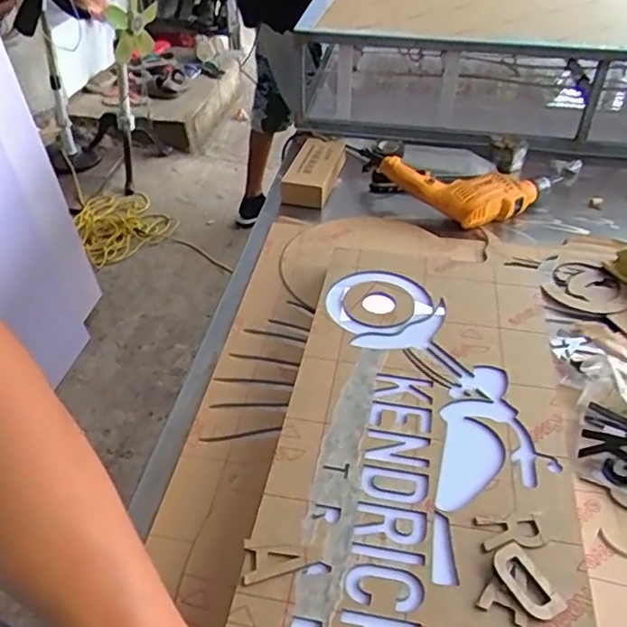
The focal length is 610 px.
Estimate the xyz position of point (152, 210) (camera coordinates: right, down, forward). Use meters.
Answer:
(-0.661, -0.424, 2.480)

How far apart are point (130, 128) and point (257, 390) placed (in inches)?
89.58

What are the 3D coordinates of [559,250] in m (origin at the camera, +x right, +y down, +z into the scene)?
(0.412, -0.105, 1.014)

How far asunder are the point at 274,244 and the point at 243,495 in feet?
1.539

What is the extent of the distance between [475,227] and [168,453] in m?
0.660

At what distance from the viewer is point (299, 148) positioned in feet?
4.408

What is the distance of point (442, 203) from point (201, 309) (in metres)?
1.125

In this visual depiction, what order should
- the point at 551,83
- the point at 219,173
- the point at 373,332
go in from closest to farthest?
the point at 373,332 < the point at 551,83 < the point at 219,173

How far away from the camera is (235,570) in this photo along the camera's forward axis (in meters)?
0.581

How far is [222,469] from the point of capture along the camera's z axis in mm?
674

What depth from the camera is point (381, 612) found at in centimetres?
51.6

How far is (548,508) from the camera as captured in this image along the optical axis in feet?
1.938

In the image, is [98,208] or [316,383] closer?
[316,383]

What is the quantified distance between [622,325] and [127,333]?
1.491 metres

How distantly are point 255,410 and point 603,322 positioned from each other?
1.724 ft

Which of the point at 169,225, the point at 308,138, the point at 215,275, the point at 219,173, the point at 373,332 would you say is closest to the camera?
the point at 373,332

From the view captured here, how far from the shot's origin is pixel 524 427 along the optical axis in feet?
2.197

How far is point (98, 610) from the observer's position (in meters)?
0.326

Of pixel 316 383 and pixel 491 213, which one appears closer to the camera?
pixel 316 383

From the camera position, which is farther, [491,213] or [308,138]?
[308,138]

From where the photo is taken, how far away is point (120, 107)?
2.660 meters

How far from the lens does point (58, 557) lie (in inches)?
12.39

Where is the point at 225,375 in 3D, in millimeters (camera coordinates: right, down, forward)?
(-114, 80, 786)
